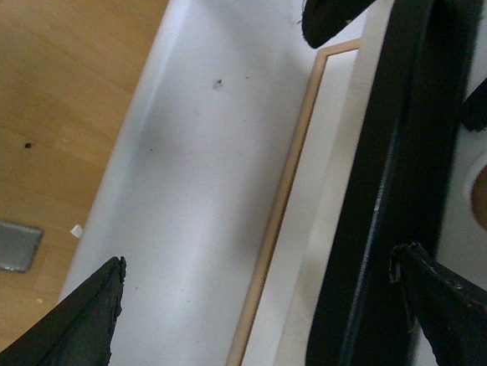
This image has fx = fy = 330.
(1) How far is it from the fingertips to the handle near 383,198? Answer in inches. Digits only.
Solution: 1.9
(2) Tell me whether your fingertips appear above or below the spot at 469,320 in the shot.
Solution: above
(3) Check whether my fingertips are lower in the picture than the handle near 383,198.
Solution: yes
